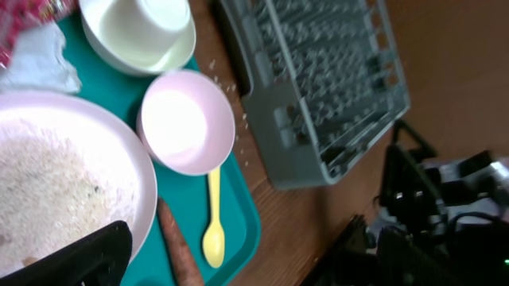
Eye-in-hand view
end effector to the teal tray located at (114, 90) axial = 21.3 cm.
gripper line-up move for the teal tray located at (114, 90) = Left 15.8 cm, up 0.0 cm.
